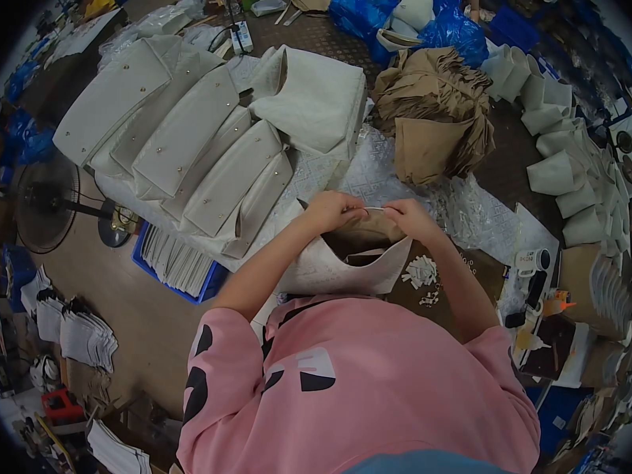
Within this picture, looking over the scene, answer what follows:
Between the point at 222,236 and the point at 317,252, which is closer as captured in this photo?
the point at 317,252

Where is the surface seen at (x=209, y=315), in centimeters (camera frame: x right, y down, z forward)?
(-15.5, 11.1, 31.5)

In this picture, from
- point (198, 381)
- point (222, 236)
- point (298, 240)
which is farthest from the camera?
point (222, 236)

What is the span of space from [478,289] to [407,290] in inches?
12.56

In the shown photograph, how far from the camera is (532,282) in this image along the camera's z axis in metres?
0.66

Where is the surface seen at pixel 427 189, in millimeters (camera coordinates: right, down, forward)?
(338, -149, 679)

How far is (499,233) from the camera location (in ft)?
2.36

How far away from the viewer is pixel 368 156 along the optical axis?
70.1cm

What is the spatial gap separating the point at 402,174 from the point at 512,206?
57.1 centimetres

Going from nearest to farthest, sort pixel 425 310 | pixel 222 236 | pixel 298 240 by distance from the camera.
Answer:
1. pixel 298 240
2. pixel 222 236
3. pixel 425 310

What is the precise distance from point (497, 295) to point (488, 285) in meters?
0.07

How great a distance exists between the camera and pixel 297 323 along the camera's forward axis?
0.42 meters

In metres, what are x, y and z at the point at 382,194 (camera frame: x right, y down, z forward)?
(0.186, -0.121, 0.661)

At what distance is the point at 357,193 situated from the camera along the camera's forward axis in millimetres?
687

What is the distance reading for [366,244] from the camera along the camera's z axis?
0.55 metres

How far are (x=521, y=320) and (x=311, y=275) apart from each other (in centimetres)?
85.9

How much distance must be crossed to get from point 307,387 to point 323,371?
0.03m

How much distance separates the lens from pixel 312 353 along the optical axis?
24.7 cm

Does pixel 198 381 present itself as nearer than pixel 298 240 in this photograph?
Yes

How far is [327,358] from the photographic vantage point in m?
0.24

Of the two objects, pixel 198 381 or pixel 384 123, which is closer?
pixel 198 381

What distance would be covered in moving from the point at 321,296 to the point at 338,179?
1.106 feet

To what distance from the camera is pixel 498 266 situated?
0.69 metres
